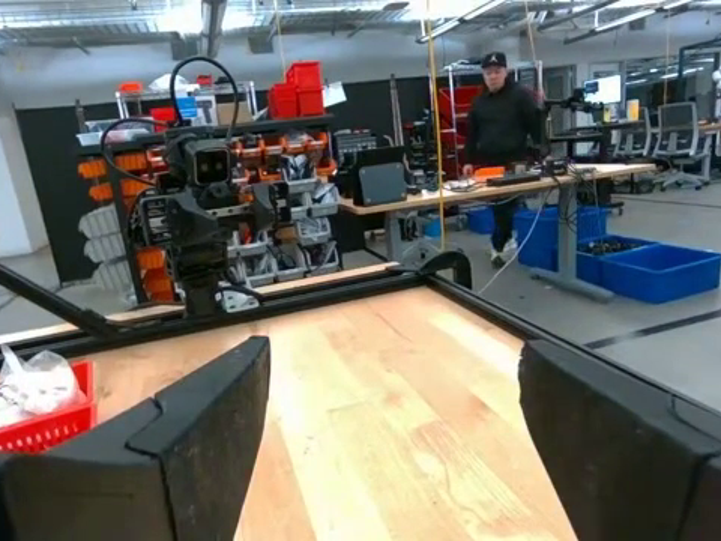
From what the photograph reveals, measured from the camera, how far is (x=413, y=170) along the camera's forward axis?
2.941 m

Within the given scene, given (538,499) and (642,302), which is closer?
(538,499)

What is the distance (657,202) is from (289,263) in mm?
4565

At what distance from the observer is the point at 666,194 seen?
5416 millimetres

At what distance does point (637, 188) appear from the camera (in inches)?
209.18

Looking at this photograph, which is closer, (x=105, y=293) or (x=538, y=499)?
(x=538, y=499)

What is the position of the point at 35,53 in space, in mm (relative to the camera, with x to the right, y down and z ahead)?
(-3177, -2119, 4632)

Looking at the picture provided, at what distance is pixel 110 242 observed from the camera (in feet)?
8.683

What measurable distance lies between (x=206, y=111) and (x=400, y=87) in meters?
3.039

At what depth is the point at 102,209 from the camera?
259.1 cm

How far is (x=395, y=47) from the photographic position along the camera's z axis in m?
5.127

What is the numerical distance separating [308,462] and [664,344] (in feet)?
7.678

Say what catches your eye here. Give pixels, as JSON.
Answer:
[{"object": "person", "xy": [503, 122]}]

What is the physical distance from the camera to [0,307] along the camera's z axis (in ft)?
11.620

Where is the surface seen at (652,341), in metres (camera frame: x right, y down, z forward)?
(1.352, 0.331, 2.296)

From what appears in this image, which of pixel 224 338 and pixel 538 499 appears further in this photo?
pixel 224 338

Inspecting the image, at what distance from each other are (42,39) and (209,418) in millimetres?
5889

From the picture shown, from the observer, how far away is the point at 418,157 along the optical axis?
2965 mm
